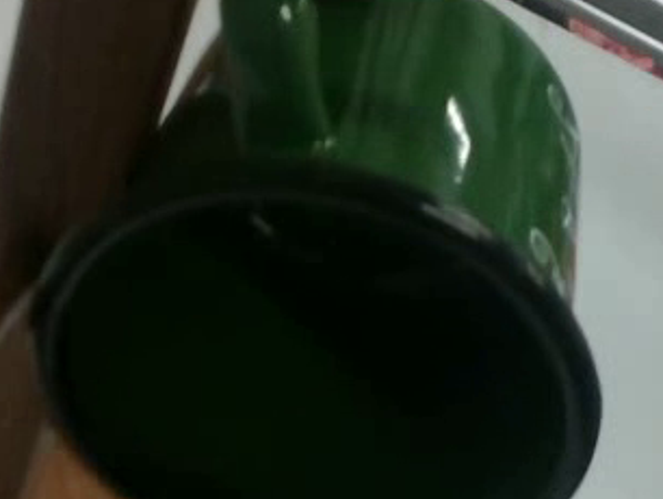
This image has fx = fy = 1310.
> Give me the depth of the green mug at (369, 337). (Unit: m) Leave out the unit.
0.245
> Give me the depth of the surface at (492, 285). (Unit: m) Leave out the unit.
0.184
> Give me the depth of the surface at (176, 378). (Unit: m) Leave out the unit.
0.239
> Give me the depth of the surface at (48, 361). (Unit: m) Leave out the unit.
0.212
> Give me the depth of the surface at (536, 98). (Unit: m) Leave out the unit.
0.215
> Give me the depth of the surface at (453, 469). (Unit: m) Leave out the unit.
0.225
